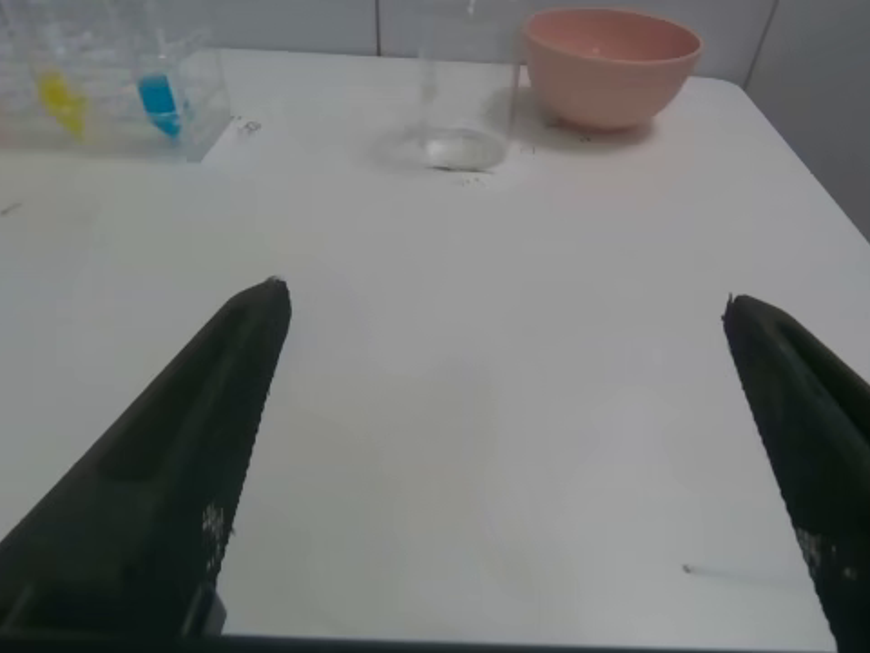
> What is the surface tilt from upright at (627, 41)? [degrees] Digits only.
17
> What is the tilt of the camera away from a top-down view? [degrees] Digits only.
48
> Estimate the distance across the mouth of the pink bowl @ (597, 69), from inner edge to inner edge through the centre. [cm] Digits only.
14.1
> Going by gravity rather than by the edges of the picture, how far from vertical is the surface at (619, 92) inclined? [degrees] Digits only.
20
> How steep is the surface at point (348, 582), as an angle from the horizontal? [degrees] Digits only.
0
